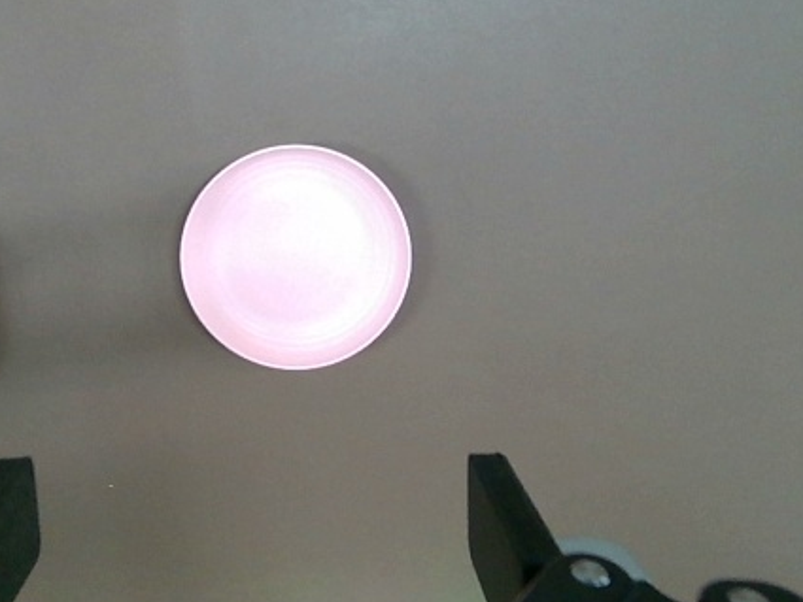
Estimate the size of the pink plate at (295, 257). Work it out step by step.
Physical size ~ 19.7 cm
Edge pixels: (180, 258), (410, 258)
Size in pixels = 410 - 180 = 230 px
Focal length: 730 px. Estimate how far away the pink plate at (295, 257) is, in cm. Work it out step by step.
Depth = focal length * physical size / size in pixels = 730 * 19.7 / 230 = 62.5 cm
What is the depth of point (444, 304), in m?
0.654
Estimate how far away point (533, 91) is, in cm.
62.3
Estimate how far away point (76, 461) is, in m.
0.680
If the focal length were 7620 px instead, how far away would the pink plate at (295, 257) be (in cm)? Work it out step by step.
Depth = focal length * physical size / size in pixels = 7620 * 19.7 / 230 = 652.7 cm
